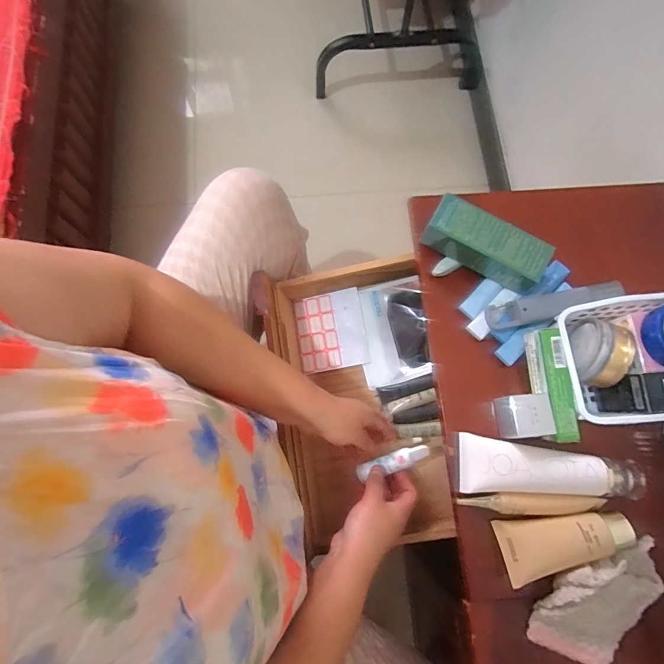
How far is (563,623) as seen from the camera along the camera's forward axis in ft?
1.282

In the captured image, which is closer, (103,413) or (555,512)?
(103,413)

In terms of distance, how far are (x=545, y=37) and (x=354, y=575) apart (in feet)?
3.425

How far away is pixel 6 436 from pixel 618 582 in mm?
520

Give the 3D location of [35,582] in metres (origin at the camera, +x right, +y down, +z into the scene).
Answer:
(-0.141, 0.119, 0.192)

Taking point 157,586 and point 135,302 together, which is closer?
point 157,586

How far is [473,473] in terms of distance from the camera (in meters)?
0.425

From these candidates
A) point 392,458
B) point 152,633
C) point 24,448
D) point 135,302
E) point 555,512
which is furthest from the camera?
point 392,458

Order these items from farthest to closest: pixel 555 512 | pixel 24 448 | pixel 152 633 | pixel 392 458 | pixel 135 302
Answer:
1. pixel 392 458
2. pixel 555 512
3. pixel 135 302
4. pixel 152 633
5. pixel 24 448

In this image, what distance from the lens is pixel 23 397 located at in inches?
8.58

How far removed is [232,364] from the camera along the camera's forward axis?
40.7 cm

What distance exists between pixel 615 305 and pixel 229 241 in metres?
0.467

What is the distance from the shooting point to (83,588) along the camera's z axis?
21.2 centimetres

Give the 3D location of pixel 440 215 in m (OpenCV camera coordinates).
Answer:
(0.122, -0.131, 0.455)

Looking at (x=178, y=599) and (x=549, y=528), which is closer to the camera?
(x=178, y=599)

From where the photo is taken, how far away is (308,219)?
1031mm

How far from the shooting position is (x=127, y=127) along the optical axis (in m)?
0.958

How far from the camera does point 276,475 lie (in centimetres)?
43.7

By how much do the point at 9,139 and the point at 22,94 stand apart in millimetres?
87

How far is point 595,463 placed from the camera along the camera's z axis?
0.416 meters

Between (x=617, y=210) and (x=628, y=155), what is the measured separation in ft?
0.670

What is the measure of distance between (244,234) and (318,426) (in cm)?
28.4

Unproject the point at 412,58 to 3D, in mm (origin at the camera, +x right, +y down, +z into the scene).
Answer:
(220, -751, 1111)
